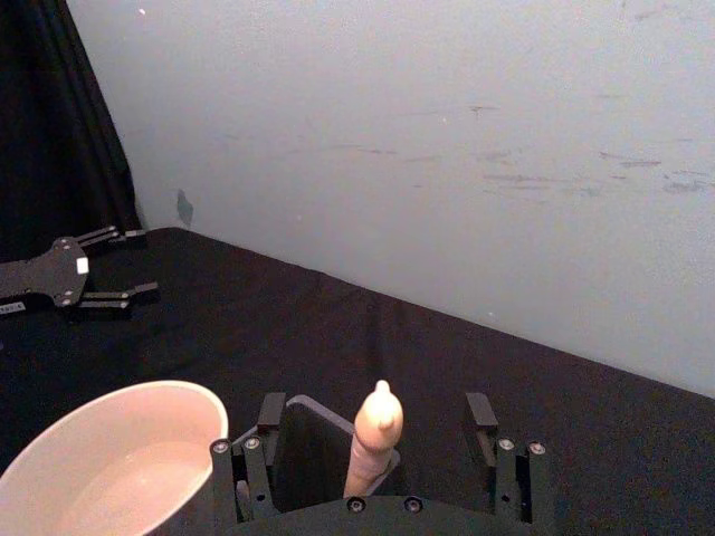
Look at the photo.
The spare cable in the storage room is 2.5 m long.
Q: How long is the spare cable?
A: The spare cable is 2.5 m long.
Q: The surface at x=695, y=64 is how far from the surface at x=280, y=237, in cm? Round it. Say it as you would aloud.
A: fifty-one centimetres
Q: how far the surface at x=175, y=156 from the point at x=375, y=439
I need it in cm. Round it. Say it as you would aloud.
A: seventy-five centimetres
Q: Between the point at x=375, y=439 and the surface at x=358, y=359, which is further from where the shot was taken?
A: the surface at x=358, y=359
Q: I need to know which is nearer the camera, the surface at x=308, y=346 or the surface at x=175, y=156.
A: the surface at x=308, y=346
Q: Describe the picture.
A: A robot gripper's view shows a pale bowl, a dark bin and a tan, knobbed object on a black-covered surface, with another black gripper at the left and a scuffed grey wall behind.
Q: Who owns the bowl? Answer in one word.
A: Unknown
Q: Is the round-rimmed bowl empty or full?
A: The bowl looks empty.
